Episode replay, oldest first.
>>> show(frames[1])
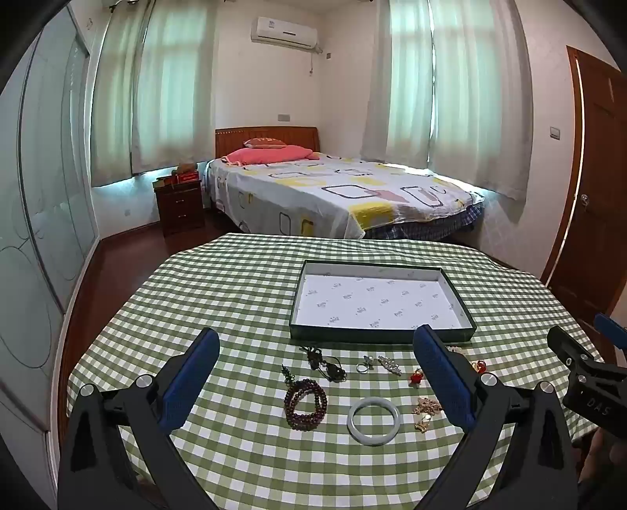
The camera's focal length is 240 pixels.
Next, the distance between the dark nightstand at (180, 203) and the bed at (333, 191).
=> 1.653 m.
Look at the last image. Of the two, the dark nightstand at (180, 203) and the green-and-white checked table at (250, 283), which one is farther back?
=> The dark nightstand.
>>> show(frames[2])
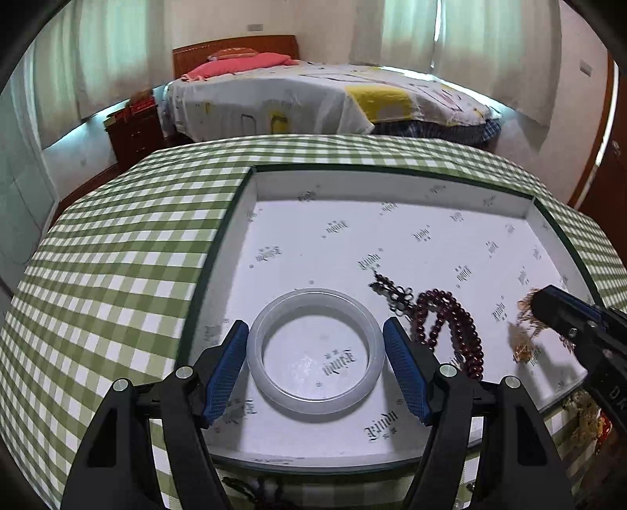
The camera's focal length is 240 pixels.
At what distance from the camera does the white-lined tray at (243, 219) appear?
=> 0.181 m.
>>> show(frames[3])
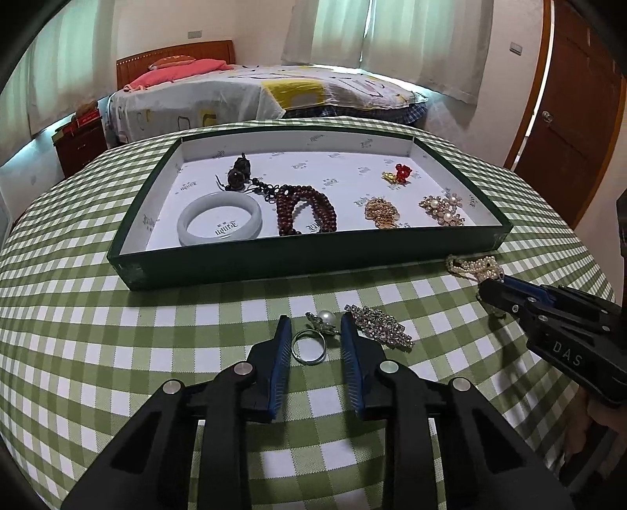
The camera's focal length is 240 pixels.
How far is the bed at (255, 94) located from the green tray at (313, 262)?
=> 0.525 m.
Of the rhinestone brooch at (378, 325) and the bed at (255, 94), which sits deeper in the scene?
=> The bed.
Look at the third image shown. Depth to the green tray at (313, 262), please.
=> 0.150 m.
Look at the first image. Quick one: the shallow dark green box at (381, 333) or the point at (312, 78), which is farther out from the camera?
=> The point at (312, 78).
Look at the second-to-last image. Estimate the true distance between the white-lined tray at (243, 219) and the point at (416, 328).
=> 0.146 m.
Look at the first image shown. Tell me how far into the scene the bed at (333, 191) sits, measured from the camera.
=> 0.992 m.
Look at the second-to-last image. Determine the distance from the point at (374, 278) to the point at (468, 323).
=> 0.071 m.
